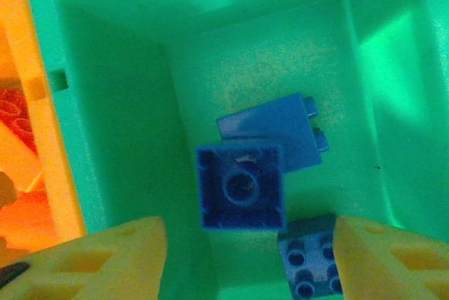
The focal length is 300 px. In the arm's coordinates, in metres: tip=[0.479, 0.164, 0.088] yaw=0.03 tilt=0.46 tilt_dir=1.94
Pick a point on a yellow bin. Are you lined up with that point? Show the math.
Yellow bin: pixel (46, 125)
Spot straight below the gripper: (258, 207)
Gap right in the image ~ -0.065 m
Gap up in the image ~ 0.033 m
Image right, in the arm's axes = (cos(yaw), sin(yaw)) = (cos(0.03), sin(0.03)) = (1.000, 0.030)
Image up, in the arm's axes = (-sin(yaw), cos(yaw)) = (-0.030, 1.000)
Move = gap right * image right + gap up * image up = -0.065 * (1.000, 0.030) + 0.033 * (-0.030, 1.000) = (-0.066, 0.031) m
New position = tip + move = (0.479, 0.164) + (-0.066, 0.031) = (0.413, 0.195) m
Length of the move = sqrt((-0.066)**2 + 0.031**2) = 0.073 m
Lined up (within 0.02 m)? 0.073 >= 0.02, so no
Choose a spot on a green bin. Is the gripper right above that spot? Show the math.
Green bin: pixel (115, 33)
Spot straight below the gripper: (258, 207)
Gap right in the image ~ -0.055 m
Gap up in the image ~ 0.068 m
Image right, in the arm's axes = (cos(yaw), sin(yaw)) = (cos(0.03), sin(0.03)) = (1.000, 0.030)
Image up, in the arm's axes = (-sin(yaw), cos(yaw)) = (-0.030, 1.000)
Move = gap right * image right + gap up * image up = -0.055 * (1.000, 0.030) + 0.068 * (-0.030, 1.000) = (-0.057, 0.066) m
New position = tip + move = (0.479, 0.164) + (-0.057, 0.066) = (0.422, 0.230) m
Length of the move = sqrt((-0.057)**2 + 0.066**2) = 0.087 m
Lined up (within 0.02 m)? 0.087 >= 0.02, so no
